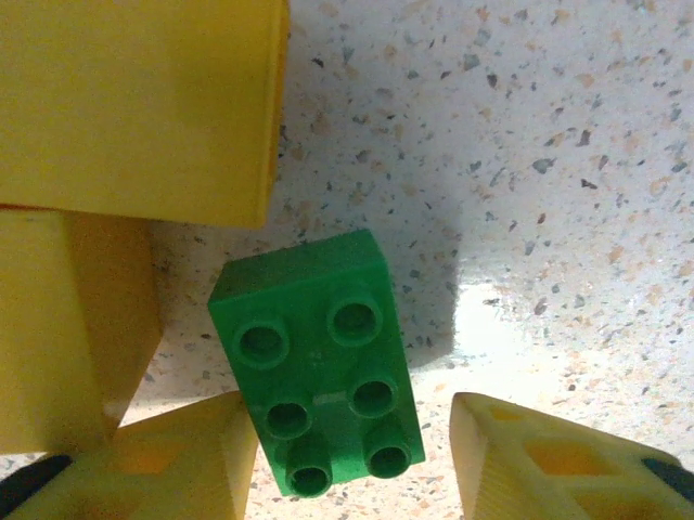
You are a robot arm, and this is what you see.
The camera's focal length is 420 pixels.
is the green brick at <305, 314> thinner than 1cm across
No.
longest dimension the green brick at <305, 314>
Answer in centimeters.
5.1
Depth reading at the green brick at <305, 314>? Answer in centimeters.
7.3
